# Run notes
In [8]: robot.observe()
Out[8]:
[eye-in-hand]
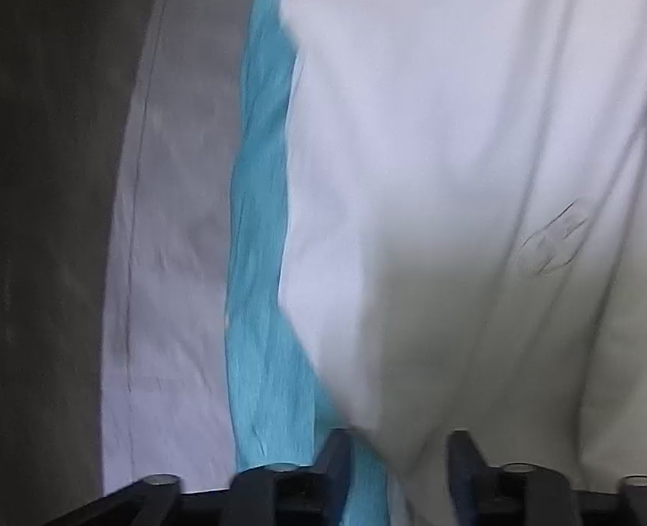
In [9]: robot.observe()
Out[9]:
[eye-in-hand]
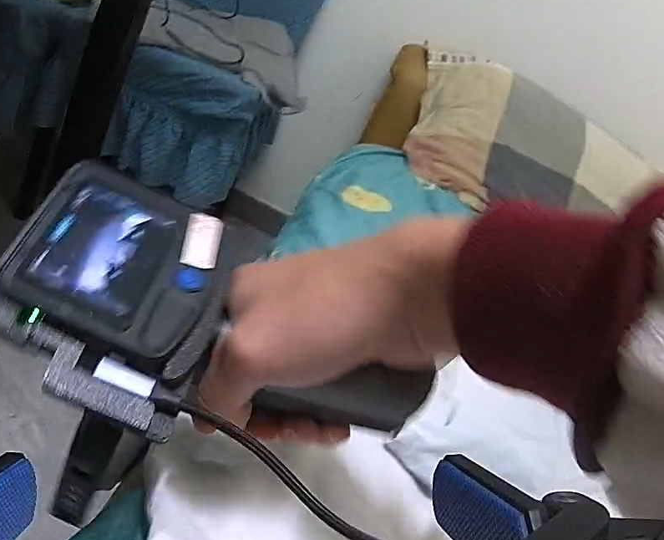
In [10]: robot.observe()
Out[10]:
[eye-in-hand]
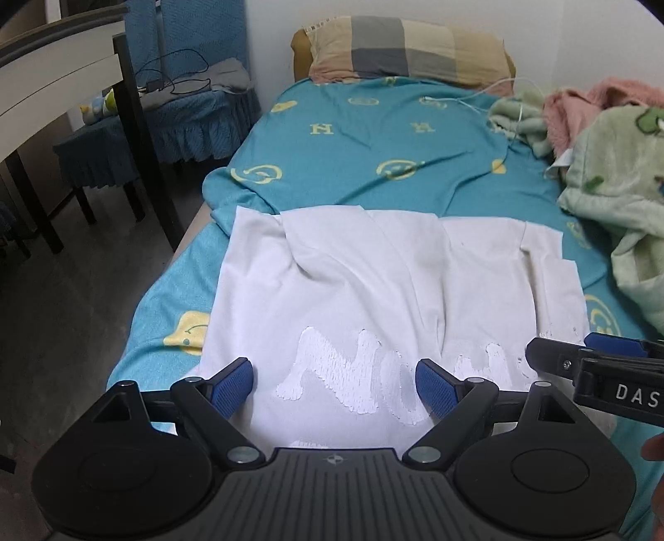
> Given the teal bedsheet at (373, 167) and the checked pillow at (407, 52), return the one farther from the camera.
Of the pair the teal bedsheet at (373, 167) and the checked pillow at (407, 52), the one farther out is the checked pillow.
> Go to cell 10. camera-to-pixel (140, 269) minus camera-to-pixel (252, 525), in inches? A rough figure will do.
Behind pixel (252, 525), at a greater camera distance, sits pixel (140, 269), by 33 in.
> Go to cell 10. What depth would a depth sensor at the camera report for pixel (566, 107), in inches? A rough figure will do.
The estimated depth of pixel (566, 107) from the camera is 16 in.
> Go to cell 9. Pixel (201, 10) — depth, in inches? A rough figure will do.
The z-distance from the camera to pixel (201, 10) is 48 in.
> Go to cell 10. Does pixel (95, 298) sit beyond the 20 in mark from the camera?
Yes.
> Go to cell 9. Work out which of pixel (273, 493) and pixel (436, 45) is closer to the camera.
Out of pixel (273, 493) and pixel (436, 45), closest to the camera is pixel (273, 493).
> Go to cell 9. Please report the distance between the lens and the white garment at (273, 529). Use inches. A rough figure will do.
From where the picture was taken, the white garment at (273, 529) is about 12 in away.
